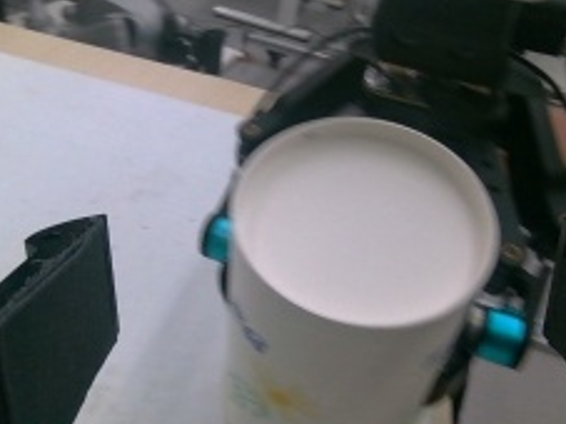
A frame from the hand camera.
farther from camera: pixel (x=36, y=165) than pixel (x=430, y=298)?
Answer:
yes
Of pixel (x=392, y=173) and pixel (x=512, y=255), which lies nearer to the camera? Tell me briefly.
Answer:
Pixel (x=392, y=173), by the look of it.
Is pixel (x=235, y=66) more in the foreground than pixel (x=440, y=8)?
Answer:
no
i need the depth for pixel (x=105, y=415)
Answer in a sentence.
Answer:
That's 24.5cm.
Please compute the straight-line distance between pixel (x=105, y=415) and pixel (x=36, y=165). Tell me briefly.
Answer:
Close to 21.8cm.
